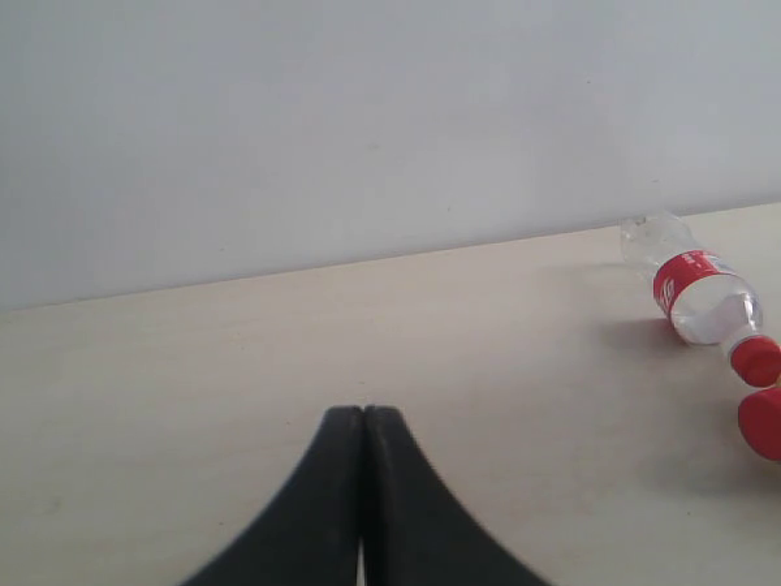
> Looking at a transparency of this image from its reverse side, is the red cap @ column 756, row 358 to the left or right?
a. left
b. right
a
> Sharing only one half of the picture, right or left, which half would mostly leave out the red cap @ column 756, row 358?
a. left
b. right
a
